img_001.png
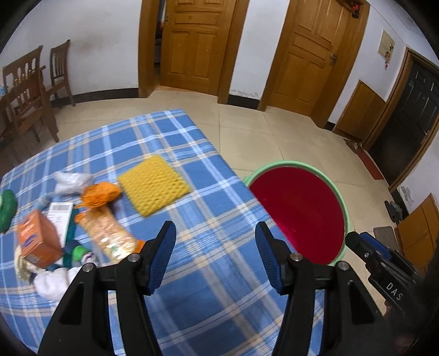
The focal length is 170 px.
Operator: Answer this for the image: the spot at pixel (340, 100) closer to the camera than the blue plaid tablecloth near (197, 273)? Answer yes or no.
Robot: no
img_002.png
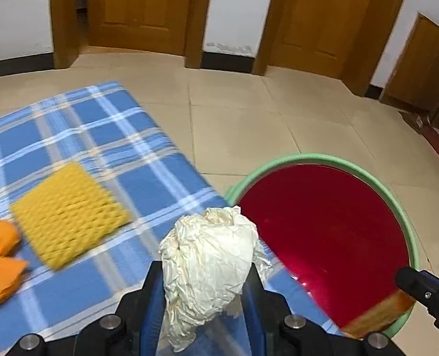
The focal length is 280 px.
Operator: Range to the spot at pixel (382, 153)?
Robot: 145cm
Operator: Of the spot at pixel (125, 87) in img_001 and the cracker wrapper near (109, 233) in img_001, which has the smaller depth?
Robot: the cracker wrapper near (109, 233) in img_001
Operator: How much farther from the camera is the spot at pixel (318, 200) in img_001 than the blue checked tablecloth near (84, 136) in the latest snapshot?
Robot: 8cm
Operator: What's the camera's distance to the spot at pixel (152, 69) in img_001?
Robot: 150cm
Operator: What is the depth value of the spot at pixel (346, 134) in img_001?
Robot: 185cm
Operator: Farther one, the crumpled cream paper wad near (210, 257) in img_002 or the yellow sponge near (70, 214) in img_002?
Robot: the yellow sponge
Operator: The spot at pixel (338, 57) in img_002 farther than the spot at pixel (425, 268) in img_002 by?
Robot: 108cm
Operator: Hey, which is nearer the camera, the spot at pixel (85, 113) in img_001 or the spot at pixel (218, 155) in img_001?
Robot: the spot at pixel (218, 155) in img_001
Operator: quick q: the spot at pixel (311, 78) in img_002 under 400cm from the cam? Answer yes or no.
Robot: yes
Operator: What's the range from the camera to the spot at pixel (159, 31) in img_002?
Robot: 173cm
